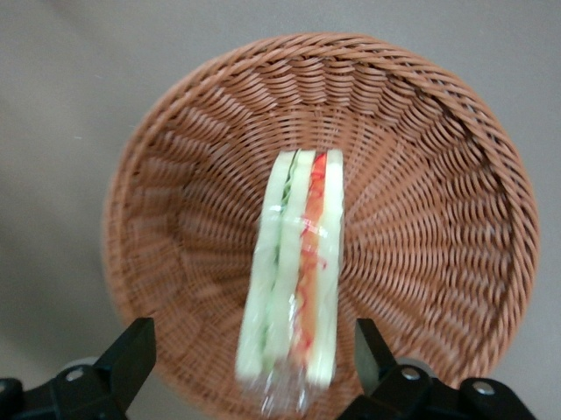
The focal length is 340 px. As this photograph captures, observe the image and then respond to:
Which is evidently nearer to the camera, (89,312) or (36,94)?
(36,94)

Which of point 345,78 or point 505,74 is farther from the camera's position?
point 505,74

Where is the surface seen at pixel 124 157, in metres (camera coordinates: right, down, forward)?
(-0.106, -0.039, 0.227)

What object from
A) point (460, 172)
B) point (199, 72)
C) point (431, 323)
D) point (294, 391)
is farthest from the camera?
point (431, 323)

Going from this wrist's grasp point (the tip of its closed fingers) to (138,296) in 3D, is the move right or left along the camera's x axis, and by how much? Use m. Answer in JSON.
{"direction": "left", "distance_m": 0.099}

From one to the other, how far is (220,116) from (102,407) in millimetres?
199

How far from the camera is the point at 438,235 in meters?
0.263

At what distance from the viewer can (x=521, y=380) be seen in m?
0.294

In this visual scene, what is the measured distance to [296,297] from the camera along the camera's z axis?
0.180 metres

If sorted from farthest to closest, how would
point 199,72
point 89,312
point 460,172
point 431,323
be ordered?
1. point 89,312
2. point 431,323
3. point 460,172
4. point 199,72

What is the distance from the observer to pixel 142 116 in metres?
0.273

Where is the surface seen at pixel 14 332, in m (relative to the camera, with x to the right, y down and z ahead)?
(-0.253, 0.111, 0.319)

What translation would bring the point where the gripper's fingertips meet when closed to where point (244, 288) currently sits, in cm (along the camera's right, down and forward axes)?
(-1.9, 0.9, 11.8)

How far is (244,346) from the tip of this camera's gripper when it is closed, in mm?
19

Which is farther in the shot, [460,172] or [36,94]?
[36,94]

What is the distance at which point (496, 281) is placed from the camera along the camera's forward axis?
23.3 centimetres

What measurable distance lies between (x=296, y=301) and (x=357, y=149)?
13.0 centimetres

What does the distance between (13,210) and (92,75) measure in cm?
13.9

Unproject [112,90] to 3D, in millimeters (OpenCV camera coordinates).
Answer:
(-136, -99, 270)

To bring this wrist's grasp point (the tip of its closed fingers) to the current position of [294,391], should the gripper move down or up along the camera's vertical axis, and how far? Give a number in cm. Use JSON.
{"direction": "down", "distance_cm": 3.7}

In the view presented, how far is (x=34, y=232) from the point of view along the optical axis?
299 millimetres

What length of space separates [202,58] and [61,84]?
0.388 feet

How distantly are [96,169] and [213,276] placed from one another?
13.3cm

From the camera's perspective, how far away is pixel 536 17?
0.241 metres

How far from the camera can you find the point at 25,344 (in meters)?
0.321

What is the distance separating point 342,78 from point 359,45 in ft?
0.079

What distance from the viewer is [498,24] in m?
0.243
